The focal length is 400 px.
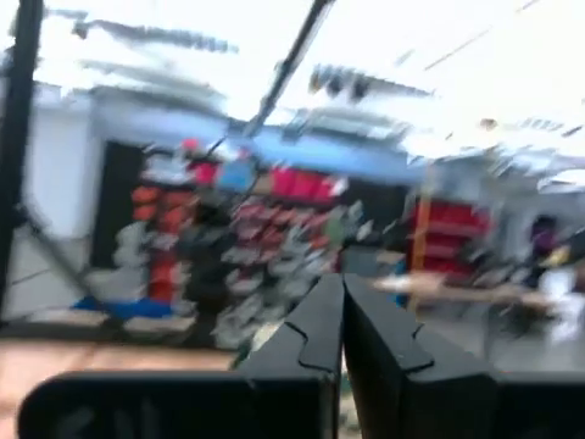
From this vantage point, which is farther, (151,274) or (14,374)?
(151,274)

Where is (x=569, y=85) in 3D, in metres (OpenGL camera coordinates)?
(2.634, 1.268, -3.686)

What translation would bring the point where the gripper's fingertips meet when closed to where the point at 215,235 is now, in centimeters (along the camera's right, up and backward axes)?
(-12.9, -0.6, -49.2)

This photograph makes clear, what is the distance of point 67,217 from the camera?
4.734 meters

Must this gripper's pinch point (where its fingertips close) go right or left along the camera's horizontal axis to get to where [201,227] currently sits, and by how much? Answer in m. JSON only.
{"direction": "left", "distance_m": 0.154}

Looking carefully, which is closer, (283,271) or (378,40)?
(283,271)

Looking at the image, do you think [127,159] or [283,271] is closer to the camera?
[283,271]

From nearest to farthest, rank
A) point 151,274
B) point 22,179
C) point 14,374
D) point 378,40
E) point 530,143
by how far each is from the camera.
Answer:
point 14,374 → point 22,179 → point 151,274 → point 378,40 → point 530,143

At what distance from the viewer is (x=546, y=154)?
4662 millimetres

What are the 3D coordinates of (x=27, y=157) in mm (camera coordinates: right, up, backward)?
(-444, 103, -667)

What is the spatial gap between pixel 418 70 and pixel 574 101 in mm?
1599

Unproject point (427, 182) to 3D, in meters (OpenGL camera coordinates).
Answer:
(1.607, 0.442, -4.690)

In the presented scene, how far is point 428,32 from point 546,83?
51.61 inches

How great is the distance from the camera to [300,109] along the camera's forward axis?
4.573 meters

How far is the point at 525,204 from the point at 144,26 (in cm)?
459.6

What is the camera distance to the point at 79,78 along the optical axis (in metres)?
4.606

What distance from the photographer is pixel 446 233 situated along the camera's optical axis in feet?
14.647

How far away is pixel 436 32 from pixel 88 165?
404.8 centimetres

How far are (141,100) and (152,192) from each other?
266.7cm

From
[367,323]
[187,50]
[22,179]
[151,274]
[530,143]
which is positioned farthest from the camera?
[530,143]

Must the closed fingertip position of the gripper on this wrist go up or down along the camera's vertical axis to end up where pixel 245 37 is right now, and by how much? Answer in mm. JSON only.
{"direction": "up", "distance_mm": 1730}

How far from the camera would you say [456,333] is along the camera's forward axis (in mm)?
3888

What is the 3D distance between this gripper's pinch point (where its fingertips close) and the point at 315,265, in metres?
2.344

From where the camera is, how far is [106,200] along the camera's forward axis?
4.180 metres

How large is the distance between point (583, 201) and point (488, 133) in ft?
4.801

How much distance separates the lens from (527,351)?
12.446 feet

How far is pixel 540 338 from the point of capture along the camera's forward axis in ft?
14.053
